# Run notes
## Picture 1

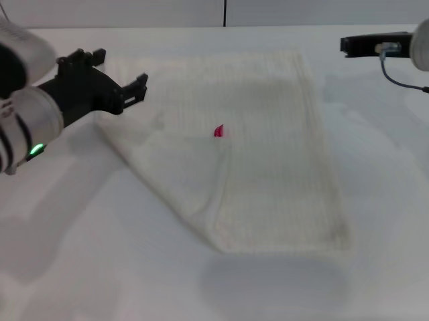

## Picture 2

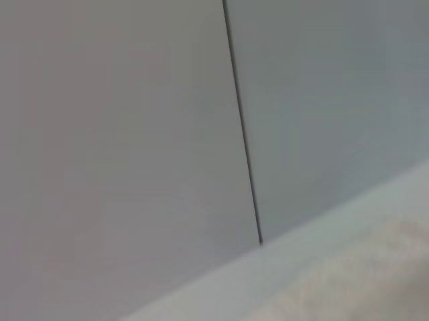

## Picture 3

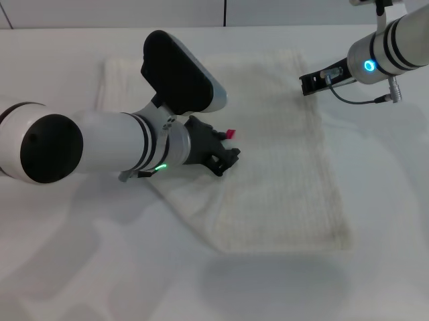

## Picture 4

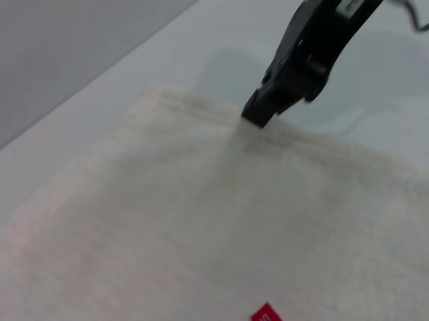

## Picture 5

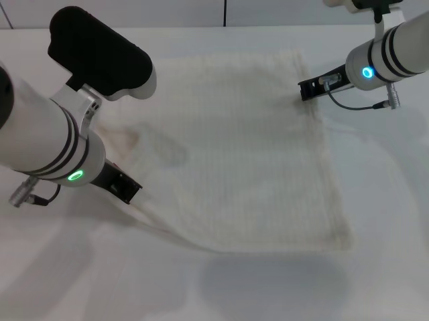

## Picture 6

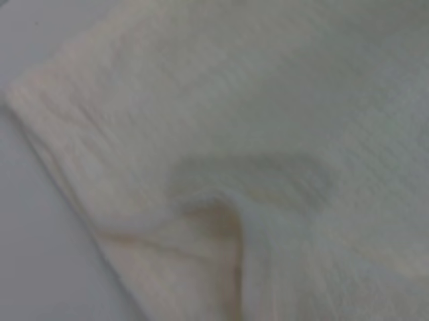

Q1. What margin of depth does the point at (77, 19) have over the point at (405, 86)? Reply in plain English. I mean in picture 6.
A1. The front-to-back separation from the point at (405, 86) back to the point at (77, 19) is 7.2 centimetres.

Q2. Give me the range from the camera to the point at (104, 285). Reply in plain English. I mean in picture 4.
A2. The estimated depth of the point at (104, 285) from the camera is 24.7 centimetres.

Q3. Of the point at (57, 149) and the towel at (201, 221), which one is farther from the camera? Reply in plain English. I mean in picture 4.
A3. Between the towel at (201, 221) and the point at (57, 149), the greater distance from the camera belongs to the point at (57, 149).

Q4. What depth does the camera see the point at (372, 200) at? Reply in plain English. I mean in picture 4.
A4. As far as I can tell, the point at (372, 200) is 26.2 centimetres from the camera.

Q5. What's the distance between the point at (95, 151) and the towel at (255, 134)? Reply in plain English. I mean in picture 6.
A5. The estimated distance from the towel at (255, 134) to the point at (95, 151) is 12.0 centimetres.

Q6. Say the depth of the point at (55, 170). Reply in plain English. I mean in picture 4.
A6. In camera coordinates, the point at (55, 170) has a depth of 32.1 centimetres.

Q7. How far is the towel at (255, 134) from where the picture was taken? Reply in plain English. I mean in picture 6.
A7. The estimated depth of the towel at (255, 134) from the camera is 29.0 centimetres.

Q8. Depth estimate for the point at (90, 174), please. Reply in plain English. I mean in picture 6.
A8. Relative to the camera, the point at (90, 174) sits at a depth of 30.2 centimetres.

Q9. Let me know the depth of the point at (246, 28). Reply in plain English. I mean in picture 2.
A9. The point at (246, 28) appears at a camera distance of 40.4 centimetres.

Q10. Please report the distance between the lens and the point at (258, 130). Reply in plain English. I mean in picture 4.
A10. The point at (258, 130) sits 31.9 centimetres from the camera.

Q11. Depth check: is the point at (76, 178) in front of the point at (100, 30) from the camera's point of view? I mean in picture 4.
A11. yes

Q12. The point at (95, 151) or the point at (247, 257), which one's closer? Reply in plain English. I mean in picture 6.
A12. In the comparison between the point at (247, 257) and the point at (95, 151), the closer to the camera is the point at (247, 257).

